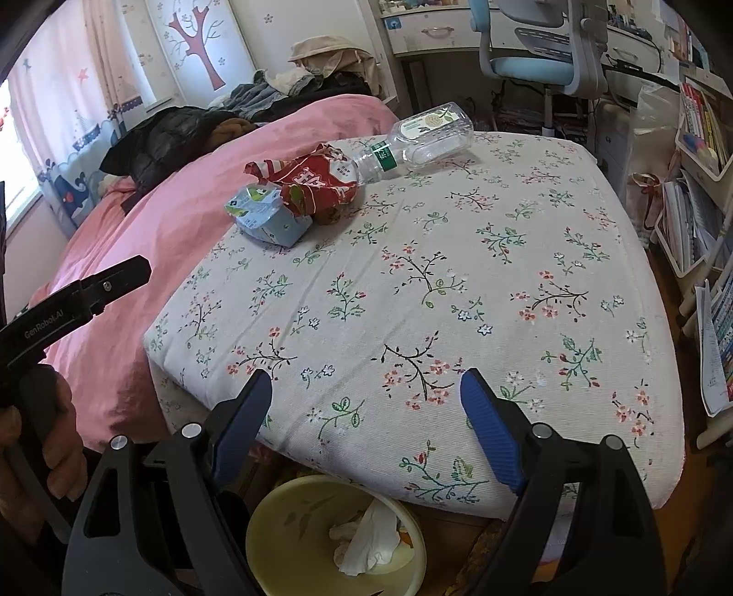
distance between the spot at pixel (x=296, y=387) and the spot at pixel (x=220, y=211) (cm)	33.3
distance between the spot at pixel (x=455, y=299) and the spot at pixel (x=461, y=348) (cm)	4.1
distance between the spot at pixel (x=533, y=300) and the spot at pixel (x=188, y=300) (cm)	33.2
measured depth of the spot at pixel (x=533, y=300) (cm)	17.1
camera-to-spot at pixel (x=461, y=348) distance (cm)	16.5
